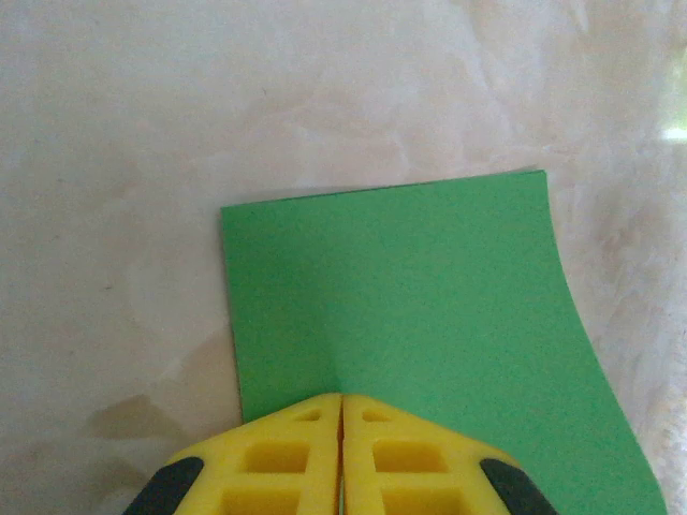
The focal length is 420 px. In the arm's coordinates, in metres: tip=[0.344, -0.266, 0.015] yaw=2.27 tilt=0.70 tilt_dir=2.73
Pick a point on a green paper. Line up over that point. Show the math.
Green paper: pixel (419, 297)
Going straight down, the gripper lands at: (337, 413)
Error right in the image ≈ 0.022 m
Error up in the image ≈ 0.025 m
Image right, in the arm's axes = (cos(yaw), sin(yaw)) = (cos(2.27), sin(2.27)) = (-0.644, 0.765)
Image up, in the arm's axes = (-sin(yaw), cos(yaw)) = (-0.765, -0.644)
Move = error right × image right + error up × image up = 0.022 × (-0.644, 0.765) + 0.025 × (-0.765, -0.644) = (-0.033, 0.001) m
Target = tip + move = (0.344, -0.266) + (-0.033, 0.001) = (0.311, -0.265) m
Distance to move = √((-0.033)² + 0.001²) = 0.033 m
Lined up before moving (within 0.02 m)? 0.033 ≥ 0.02, so no
